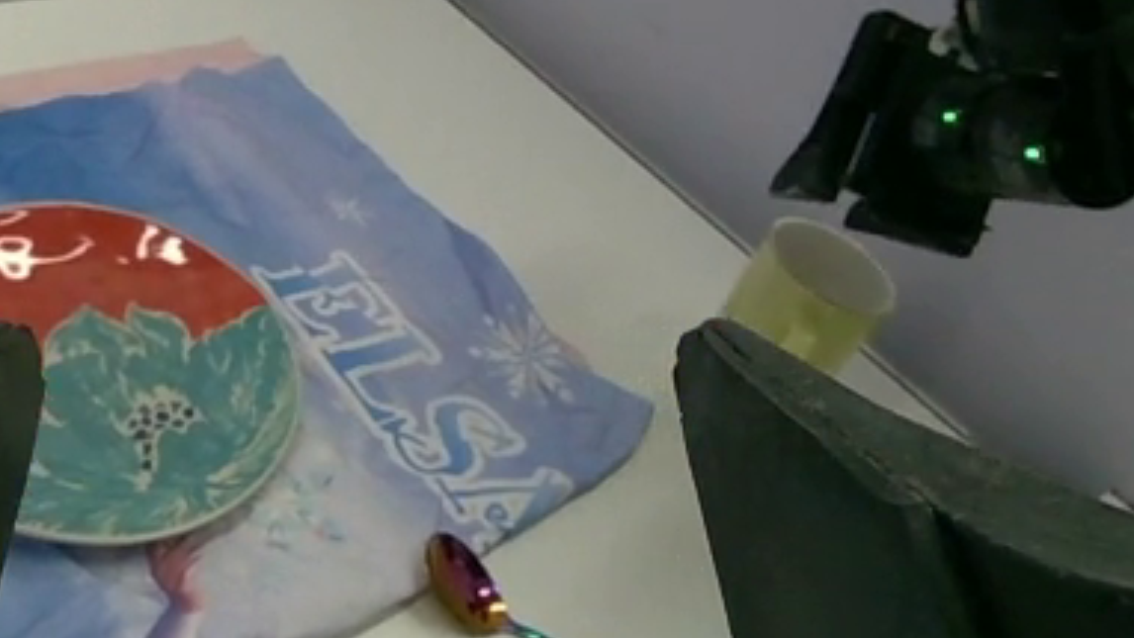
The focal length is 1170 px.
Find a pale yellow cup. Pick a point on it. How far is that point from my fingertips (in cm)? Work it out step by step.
Where the fingertips would meet: pixel (357, 330), depth ≈ 14.9 cm
Pale yellow cup: pixel (814, 292), depth ≈ 66.7 cm
Forward = object depth - fingertip depth = 66.7 - 14.9 = 51.8 cm
Right of the fingertips ≈ 24.3 cm
Down from the fingertips ≈ 3.5 cm
Straight-line distance = sqrt(forward^2 + right^2 + down^2) = sqrt(51.8^2 + 24.3^2 + 3.5^2) = 57.3 cm
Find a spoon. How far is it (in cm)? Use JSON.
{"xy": [458, 574], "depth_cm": 53.8}
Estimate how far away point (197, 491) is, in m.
0.532
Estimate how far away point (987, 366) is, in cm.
83.4
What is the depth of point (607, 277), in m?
0.796
